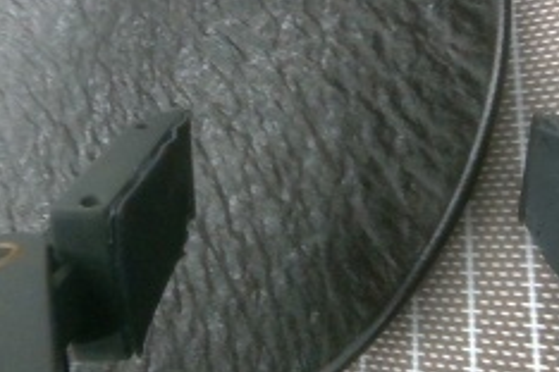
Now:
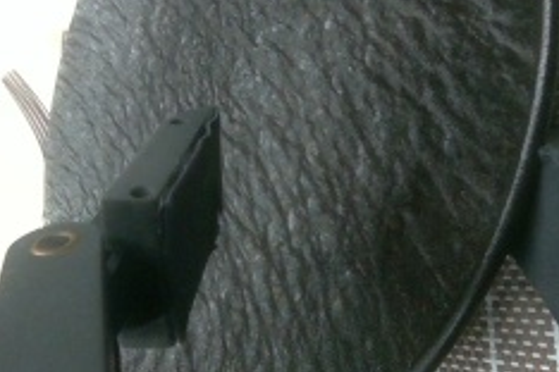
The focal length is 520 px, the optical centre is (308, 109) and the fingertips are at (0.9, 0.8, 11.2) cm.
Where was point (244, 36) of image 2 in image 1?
[194, 25]
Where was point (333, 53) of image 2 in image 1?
[288, 52]
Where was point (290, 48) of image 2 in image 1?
[243, 42]
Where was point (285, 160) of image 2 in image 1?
[229, 148]
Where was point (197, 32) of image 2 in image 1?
[139, 13]
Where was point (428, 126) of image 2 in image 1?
[381, 127]
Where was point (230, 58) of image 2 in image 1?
[176, 43]
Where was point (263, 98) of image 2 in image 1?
[210, 87]
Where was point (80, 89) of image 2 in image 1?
out of view
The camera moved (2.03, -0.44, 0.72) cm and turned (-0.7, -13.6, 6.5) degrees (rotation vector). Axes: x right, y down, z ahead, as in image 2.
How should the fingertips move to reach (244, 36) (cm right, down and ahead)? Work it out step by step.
Same point in image 1: (194, 25)
Lens distortion: small
With the camera's turn undone = (194, 25) rotated by (0.7, 13.6, -6.5) degrees = (310, 27)
Parallax in x = 310 - 244 = 66 px
Pixels from centre = 310 - 308 = 2 px
Depth = (focal length × move right - pixels from centre × move ahead) / parallax = (520 × 2.03 - 2 × 0.72) / 66 = (1055.6 - 1.44) / 66 = 1054.16 / 66 = 16.0 cm
Right of the camera = (x - centre x) × depth / focal length = (244 - 308) × 16.0 / 520 = -2.0 cm
Down from the camera = (y - centre y) × depth / focal length = (36 - 109) × 16.0 / 520 = -2.2 cm
From the fingertips = (right, down, depth) - fingertips = (-2.0, -2.2, 16.0) - (0.9, 0.8, 11.2) = (-2.9, -3.0, 4.8) cm
Would the fingertips close on that exact spot? no
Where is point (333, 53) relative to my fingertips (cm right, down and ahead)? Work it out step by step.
Same point in image 1: (288, 52)
Lens distortion: small
With the camera's turn undone = (288, 52) rotated by (0.7, 13.6, -6.5) degrees = (406, 40)
Parallax in x = 406 - 333 = 73 px
Pixels from centre = 406 - 308 = 98 px
Depth = (focal length × move right - pixels from centre × move ahead) / parallax = (520 × 2.03 - 98 × 0.72) / 73 = (1055.6 - 70.56) / 73 = 985.04 / 73 = 13.5 cm
Right of the camera = (x - centre x) × depth / focal length = (333 - 308) × 13.5 / 520 = 0.6 cm
Down from the camera = (y - centre y) × depth / focal length = (53 - 109) × 13.5 / 520 = -1.5 cm
From the fingertips = (right, down, depth) - fingertips = (0.6, -1.5, 13.5) - (0.9, 0.8, 11.2) = (-0.3, -2.3, 2.3) cm
Would the fingertips close on that exact spot? no
